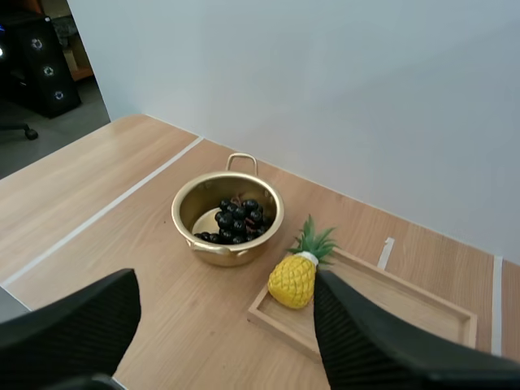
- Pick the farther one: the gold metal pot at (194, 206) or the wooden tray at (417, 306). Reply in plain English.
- Probably the gold metal pot.
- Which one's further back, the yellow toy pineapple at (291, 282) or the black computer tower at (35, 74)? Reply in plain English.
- Looks like the black computer tower.
